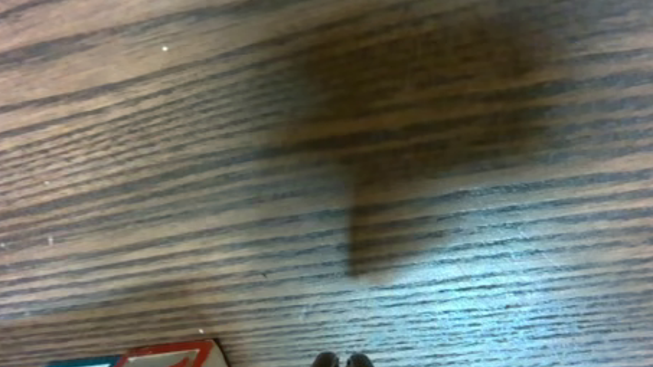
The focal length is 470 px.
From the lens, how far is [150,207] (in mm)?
114

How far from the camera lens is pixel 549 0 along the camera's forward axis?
8.3 centimetres

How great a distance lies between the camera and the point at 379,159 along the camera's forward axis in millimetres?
99

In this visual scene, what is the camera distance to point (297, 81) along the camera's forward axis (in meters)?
0.096

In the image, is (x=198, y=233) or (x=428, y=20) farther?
(x=198, y=233)

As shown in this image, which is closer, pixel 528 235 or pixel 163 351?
pixel 528 235

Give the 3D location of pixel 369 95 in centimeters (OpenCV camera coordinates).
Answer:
(0.9, -1.8, 9.5)

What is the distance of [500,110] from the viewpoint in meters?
0.091

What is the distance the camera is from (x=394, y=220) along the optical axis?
10.3 cm

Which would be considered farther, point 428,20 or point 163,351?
point 163,351

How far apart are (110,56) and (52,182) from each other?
3.7 cm

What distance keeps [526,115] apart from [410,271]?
42mm

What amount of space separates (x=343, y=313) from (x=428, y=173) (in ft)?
0.137

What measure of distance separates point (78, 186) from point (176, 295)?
0.036 m

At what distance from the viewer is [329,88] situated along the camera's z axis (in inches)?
3.77

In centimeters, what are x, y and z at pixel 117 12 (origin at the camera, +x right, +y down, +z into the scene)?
(-4.3, -3.5, 9.8)

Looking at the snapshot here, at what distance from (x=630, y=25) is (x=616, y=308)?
0.060 metres

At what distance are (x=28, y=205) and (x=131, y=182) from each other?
0.032 meters

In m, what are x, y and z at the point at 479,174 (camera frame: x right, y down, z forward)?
(0.032, -0.002, 0.096)

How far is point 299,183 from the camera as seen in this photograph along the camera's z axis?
0.104 meters

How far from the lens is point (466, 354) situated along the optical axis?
0.112 meters
